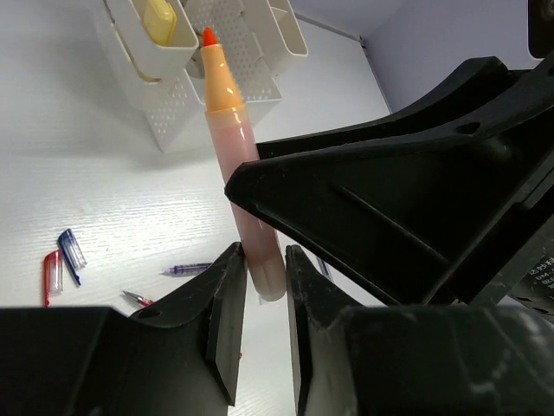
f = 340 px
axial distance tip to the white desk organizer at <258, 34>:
326 mm
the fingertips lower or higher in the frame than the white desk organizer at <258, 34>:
lower
